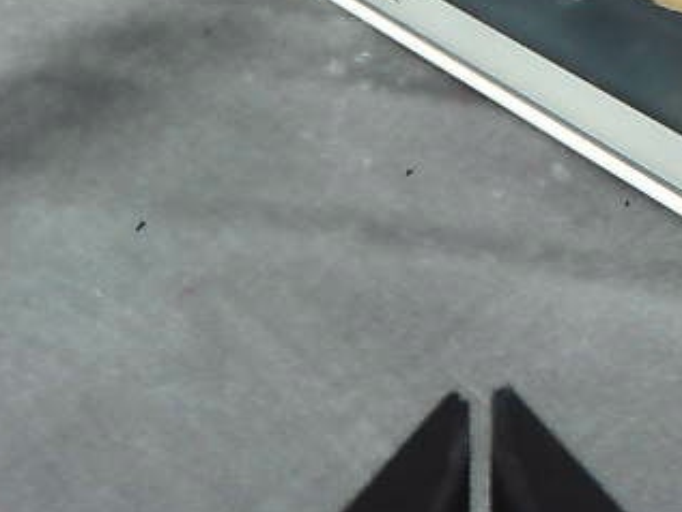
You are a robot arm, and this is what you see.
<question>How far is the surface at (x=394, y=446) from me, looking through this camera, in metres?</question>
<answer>0.374</answer>
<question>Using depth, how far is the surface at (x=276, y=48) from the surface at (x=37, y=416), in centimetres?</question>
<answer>20.9</answer>
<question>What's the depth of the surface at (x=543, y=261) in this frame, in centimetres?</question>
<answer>40.2</answer>
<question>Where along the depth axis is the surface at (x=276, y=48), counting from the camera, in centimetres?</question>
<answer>50.0</answer>
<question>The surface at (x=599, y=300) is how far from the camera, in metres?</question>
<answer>0.388</answer>
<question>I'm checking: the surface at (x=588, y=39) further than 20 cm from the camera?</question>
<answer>Yes</answer>
